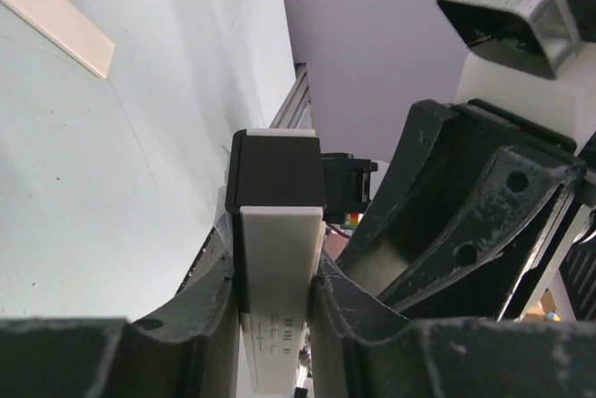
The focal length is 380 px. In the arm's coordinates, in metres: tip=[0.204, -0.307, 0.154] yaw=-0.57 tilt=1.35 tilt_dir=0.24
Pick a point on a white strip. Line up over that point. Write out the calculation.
White strip: pixel (59, 19)
Spot straight below the gripper: (4, 232)
Offset right in the picture ≈ 0.037 m
Offset up in the picture ≈ 0.120 m
Picture right, in the arm's axes = (cos(yaw), sin(yaw)) = (cos(-0.57), sin(-0.57)) = (0.842, -0.540)
Picture up, in the arm's axes = (-sin(yaw), cos(yaw)) = (0.540, 0.842)
Move = offset right × picture right + offset up × picture up = 0.037 × (0.842, -0.540) + 0.120 × (0.540, 0.842) = (0.096, 0.081) m
Goal = tip + move = (0.204, -0.307) + (0.096, 0.081) = (0.300, -0.226) m
Distance to move = √(0.096² + 0.081²) = 0.126 m
Already lined up (within 0.02 m)? 0.126 ≥ 0.02, so no
